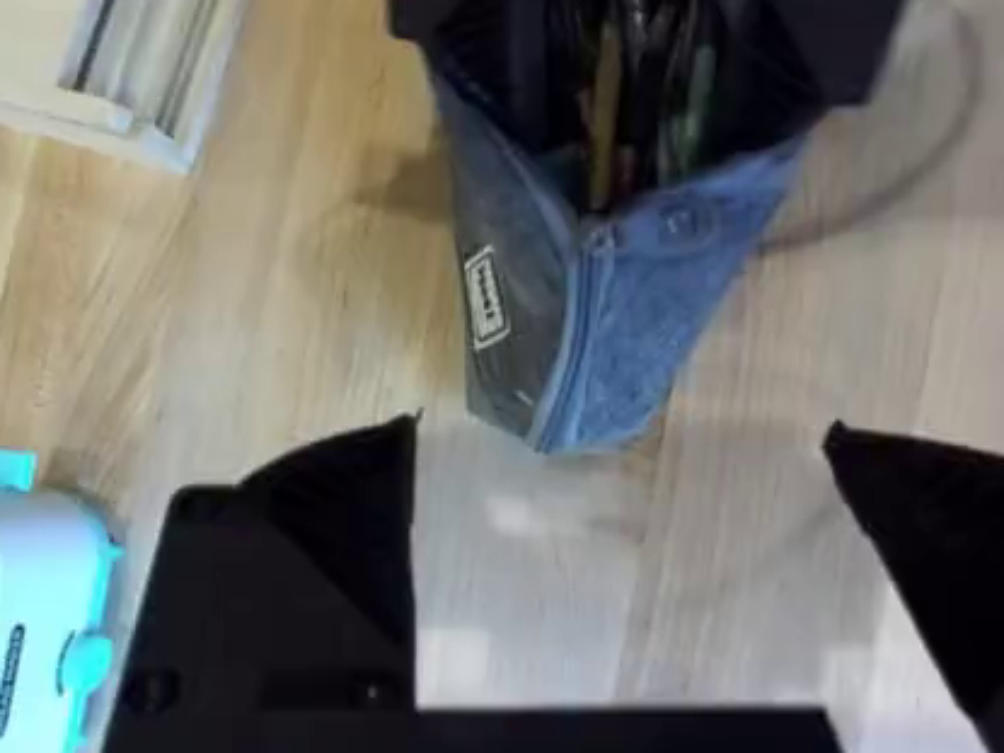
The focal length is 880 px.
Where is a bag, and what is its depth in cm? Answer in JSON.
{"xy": [596, 289], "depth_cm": 28.7}
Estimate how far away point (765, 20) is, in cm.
23.8
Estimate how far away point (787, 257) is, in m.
0.360
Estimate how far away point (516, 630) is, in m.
0.366
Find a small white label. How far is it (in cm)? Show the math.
Location: (487, 311)
Opposite edges: (481, 251), (492, 345)
Apparent size = √((492 - 481)² + (345 - 251)²) = 95 px
Physical size ≈ 3.6 cm
Distance = focal length × physical size / apparent size = 880 × 3.6 / 95 = 33.3 cm
